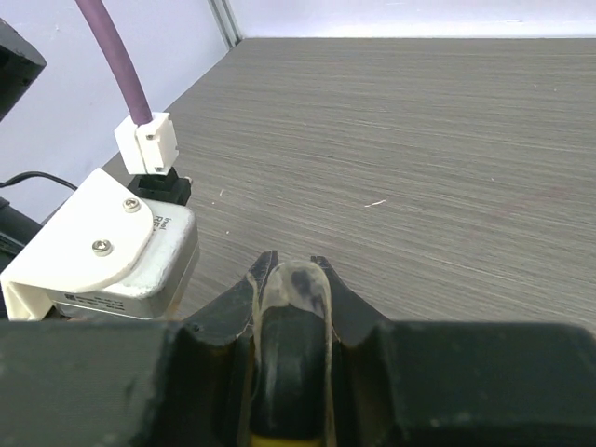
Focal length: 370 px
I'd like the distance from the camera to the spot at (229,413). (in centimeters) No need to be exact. 6
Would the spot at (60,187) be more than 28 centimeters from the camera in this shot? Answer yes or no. Yes.
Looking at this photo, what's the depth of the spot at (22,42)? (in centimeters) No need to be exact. 14
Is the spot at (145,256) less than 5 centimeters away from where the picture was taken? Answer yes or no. No.
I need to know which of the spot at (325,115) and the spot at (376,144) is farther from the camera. spot at (325,115)
